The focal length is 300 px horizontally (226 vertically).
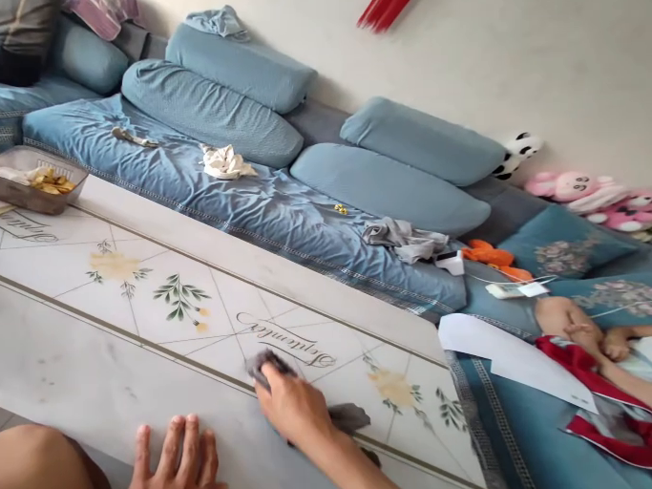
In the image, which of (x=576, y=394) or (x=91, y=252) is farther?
(x=576, y=394)

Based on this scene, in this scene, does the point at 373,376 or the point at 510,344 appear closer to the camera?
the point at 373,376

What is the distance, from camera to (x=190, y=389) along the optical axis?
362 mm

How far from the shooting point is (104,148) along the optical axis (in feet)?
2.841

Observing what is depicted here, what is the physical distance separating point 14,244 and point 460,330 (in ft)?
4.407

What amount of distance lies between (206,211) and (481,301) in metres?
1.130

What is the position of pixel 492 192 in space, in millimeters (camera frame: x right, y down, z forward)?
(693, -300, 1824)

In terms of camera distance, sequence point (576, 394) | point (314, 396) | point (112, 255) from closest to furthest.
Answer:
point (314, 396) < point (112, 255) < point (576, 394)

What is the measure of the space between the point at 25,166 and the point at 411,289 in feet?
4.124

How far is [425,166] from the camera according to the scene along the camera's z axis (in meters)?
1.616

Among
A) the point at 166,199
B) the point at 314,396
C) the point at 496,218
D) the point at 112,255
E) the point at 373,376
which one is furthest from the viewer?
the point at 496,218

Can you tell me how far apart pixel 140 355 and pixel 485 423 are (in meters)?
0.979

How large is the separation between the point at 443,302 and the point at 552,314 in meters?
0.374

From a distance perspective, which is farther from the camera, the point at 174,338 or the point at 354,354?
the point at 354,354

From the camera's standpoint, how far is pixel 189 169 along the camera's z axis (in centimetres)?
101.2

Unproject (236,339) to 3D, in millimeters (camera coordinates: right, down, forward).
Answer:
(-145, 218, 487)

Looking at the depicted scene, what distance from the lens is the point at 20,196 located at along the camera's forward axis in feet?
1.316

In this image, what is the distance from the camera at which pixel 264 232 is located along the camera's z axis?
1.057 m

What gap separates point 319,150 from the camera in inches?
59.44

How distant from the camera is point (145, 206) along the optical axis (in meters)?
0.630

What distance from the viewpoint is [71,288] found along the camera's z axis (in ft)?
1.194

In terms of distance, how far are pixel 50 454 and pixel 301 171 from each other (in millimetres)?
1493

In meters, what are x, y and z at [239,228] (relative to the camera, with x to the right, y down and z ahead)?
(-0.295, -0.082, 1.037)
